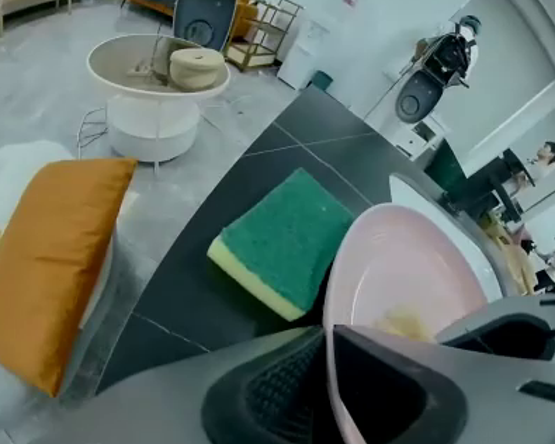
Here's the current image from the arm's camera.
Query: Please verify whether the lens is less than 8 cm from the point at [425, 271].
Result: no
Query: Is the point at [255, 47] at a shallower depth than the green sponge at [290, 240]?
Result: no
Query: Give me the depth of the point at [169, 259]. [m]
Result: 0.112 m
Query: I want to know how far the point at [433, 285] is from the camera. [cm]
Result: 15.3 cm
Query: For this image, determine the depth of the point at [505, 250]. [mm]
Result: 1739 mm
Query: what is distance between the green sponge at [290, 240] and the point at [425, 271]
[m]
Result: 0.129 m
